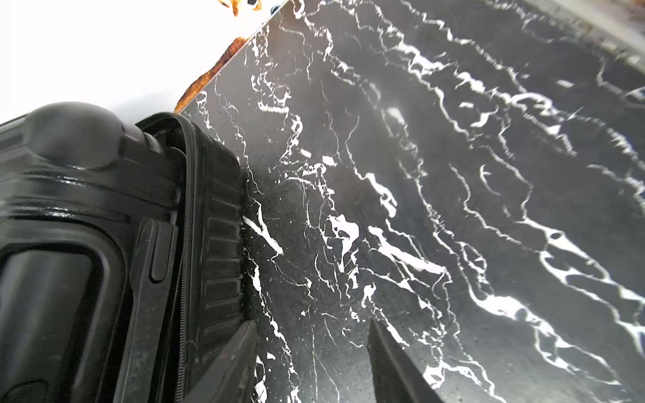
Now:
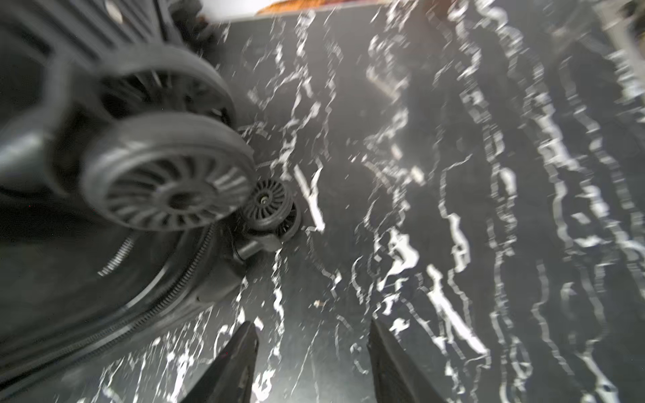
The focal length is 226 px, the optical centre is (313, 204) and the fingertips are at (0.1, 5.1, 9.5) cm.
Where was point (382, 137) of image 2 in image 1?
[291, 148]
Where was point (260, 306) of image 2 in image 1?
[266, 341]
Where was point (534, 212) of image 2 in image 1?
[429, 127]
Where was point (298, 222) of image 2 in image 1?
[261, 258]
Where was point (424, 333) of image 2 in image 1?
[390, 284]
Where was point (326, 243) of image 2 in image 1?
[289, 261]
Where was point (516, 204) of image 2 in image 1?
[411, 130]
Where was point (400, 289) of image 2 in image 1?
[356, 261]
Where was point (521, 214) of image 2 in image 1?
[418, 137]
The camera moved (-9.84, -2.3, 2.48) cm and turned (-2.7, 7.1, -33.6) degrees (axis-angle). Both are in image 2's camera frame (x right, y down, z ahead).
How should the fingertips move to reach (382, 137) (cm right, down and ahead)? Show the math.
In image 1: (291, 148)
Lens distortion: small
Corrected for the turn = (291, 148) rotated by (2.7, -7.1, 33.6) degrees = (302, 126)
Disparity in x = 302 - 382 = -80 px
Pixels from centre = 302 - 313 = -11 px
Depth = (focal length * move right - pixels from centre * move ahead) / disparity = (226 * (-9.84) - (-11) * 2.48) / (-80) = (-2223.84 - (-27.28)) / (-80) = -2196.56 / (-80) = 27.5 cm
Right of the camera ~ 8.4 cm
Down from the camera ~ -7.6 cm
From the fingertips = (right, down, depth) - fingertips = (8.4, -7.6, 27.5) - (0.1, 5.1, 9.5) = (8.3, -12.7, 18.0) cm
Between the fingers? no
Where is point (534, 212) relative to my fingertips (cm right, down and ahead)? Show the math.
In image 1: (429, 127)
Lens distortion: small
Corrected for the turn = (429, 127) rotated by (2.7, -7.1, 33.6) degrees = (422, 187)
Disparity in x = 422 - 534 = -112 px
Pixels from centre = 422 - 313 = 109 px
Depth = (focal length * move right - pixels from centre * move ahead) / disparity = (226 * (-9.84) - 109 * 2.48) / (-112) = (-2223.84 - 270.32) / (-112) = -2494.16 / (-112) = 22.3 cm
Right of the camera ~ 22.0 cm
Down from the camera ~ 0.8 cm
From the fingertips = (right, down, depth) - fingertips = (22.0, 0.8, 22.3) - (0.1, 5.1, 9.5) = (21.9, -4.3, 12.8) cm
Between the fingers? no
